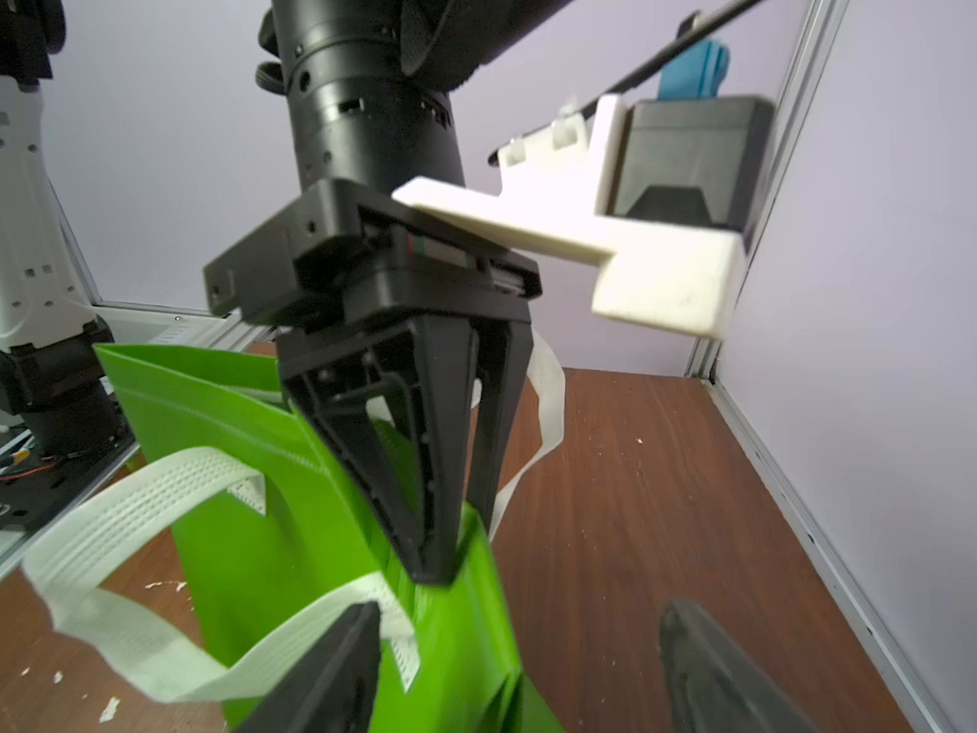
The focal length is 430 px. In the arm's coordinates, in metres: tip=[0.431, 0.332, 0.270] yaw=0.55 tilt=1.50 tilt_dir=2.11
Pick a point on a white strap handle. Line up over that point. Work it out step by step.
White strap handle: at (104, 531)
Where the gripper would land: (495, 668)
Error right in the image ≈ -0.130 m
Error up in the image ≈ 0.042 m
Image right, in the arm's axes = (cos(yaw), sin(yaw)) = (cos(0.55), sin(0.55)) = (0.853, 0.523)
Image up, in the arm's axes = (-sin(yaw), cos(yaw)) = (-0.523, 0.853)
Move = error right · image right + error up · image up = -0.130 · (0.853, 0.523) + 0.042 · (-0.523, 0.853) = (-0.133, -0.032) m
Goal = tip + move = (0.431, 0.332) + (-0.133, -0.032) = (0.298, 0.300) m
Distance to move = √((-0.133)² + (-0.032)²) = 0.137 m
Already lined up (within 0.02 m)? 0.137 ≥ 0.02, so no
